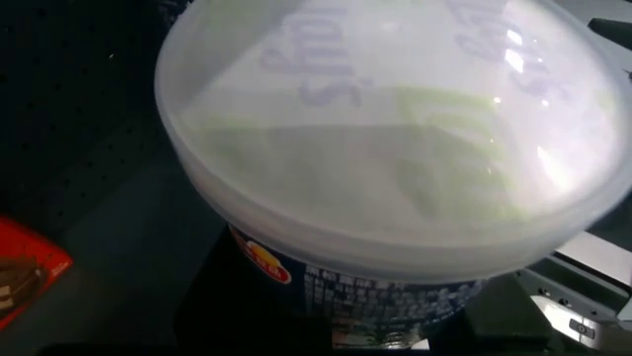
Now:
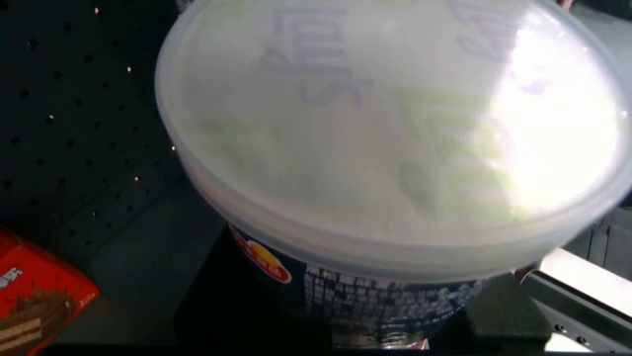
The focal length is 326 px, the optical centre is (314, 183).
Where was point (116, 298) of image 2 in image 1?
[90, 267]
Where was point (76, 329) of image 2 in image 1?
[50, 299]
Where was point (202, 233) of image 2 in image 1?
[180, 203]
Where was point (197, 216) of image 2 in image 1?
[174, 186]
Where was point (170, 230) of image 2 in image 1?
[146, 201]
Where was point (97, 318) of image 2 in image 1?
[71, 288]
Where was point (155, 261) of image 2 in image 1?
[131, 231]
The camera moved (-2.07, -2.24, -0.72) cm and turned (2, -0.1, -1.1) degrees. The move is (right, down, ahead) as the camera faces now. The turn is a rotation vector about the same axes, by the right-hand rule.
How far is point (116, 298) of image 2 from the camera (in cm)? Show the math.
In image 1: (90, 267)
Lens distortion: small
Corrected for the turn = (90, 267) rotated by (-2, 0.1, 1.1) degrees = (87, 275)
Shift in x = 87 − 116 = -29 px
Pixels from centre = 87 − 314 = -227 px
Depth = (focal length × move right − pixels from centre × move ahead) ÷ shift = (326 × (-2.07) − (-227) × (-0.72)) ÷ (-29) = (-674.82 − 163.44) ÷ (-29) = -838.26 ÷ (-29) = 28.9 cm
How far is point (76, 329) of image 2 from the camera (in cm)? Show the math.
In image 1: (50, 299)
Lens distortion: small
Corrected for the turn = (50, 299) rotated by (-2, 0.1, 1.1) degrees = (45, 307)
Shift in x = 45 − 76 = -31 px
Pixels from centre = 45 − 314 = -269 px
Depth = (focal length × move right − pixels from centre × move ahead) ÷ shift = (326 × (-2.07) − (-269) × (-0.72)) ÷ (-31) = (-674.82 − 193.68) ÷ (-31) = -868.5 ÷ (-31) = 28.0 cm
